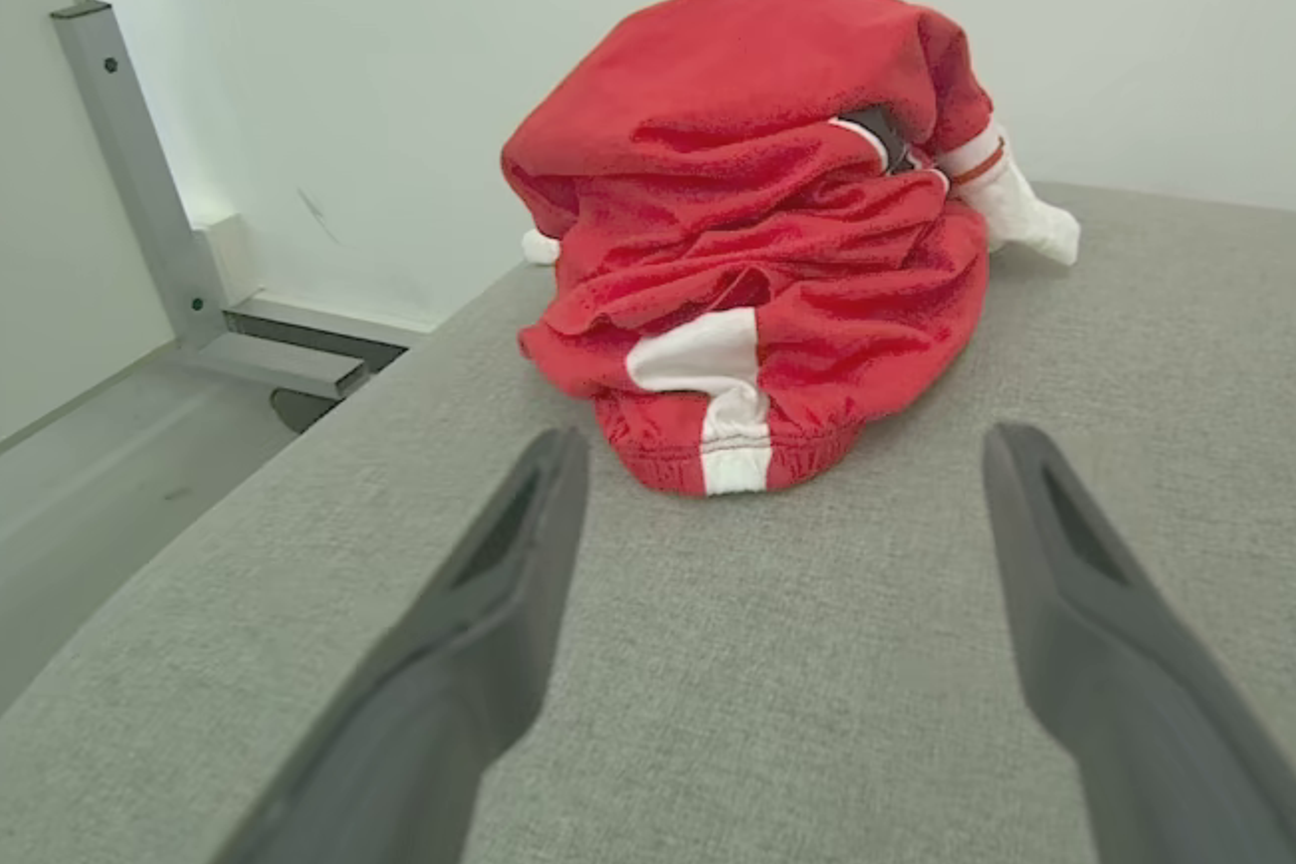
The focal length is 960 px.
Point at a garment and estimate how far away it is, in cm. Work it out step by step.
Position in the image: (771, 208)
Edges: (607, 36), (919, 395)
Apparent span = sqrt((919 - 607)^2 + (395 - 36)^2) = 476 px
Actual span ≈ 15.8 cm
Distance = focal length * actual span / apparent span = 960 * 15.8 / 476 = 31.9 cm
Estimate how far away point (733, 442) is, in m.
0.28
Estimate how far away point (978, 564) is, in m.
0.27
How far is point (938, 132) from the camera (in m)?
0.35
